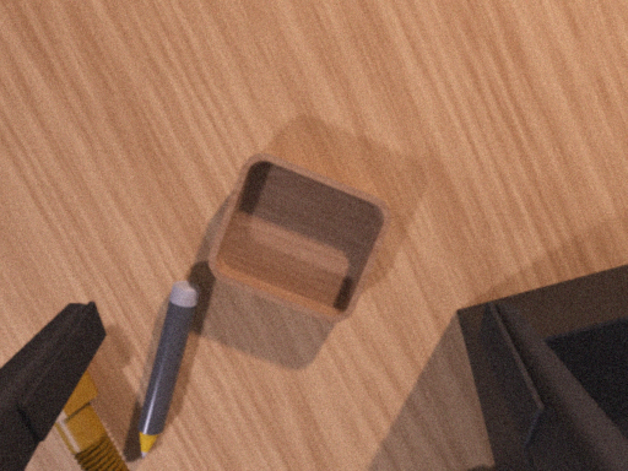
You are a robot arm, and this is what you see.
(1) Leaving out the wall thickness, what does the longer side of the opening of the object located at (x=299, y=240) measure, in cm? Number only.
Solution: 7.3
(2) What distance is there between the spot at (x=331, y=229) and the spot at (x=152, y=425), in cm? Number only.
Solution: 14.7
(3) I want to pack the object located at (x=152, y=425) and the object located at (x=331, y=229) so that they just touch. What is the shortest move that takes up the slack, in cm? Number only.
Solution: 1.6
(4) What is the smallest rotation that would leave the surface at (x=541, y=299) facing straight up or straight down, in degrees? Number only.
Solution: 90
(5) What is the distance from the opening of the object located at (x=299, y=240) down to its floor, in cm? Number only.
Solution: 1.7
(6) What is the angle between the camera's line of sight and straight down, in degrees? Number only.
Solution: 7
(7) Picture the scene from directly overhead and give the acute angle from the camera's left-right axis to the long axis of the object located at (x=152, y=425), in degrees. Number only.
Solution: 74
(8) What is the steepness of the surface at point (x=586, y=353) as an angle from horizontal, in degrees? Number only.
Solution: 0
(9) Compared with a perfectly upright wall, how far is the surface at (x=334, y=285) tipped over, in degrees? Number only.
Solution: 90
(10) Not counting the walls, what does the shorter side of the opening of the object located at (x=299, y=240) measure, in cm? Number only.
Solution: 6.3
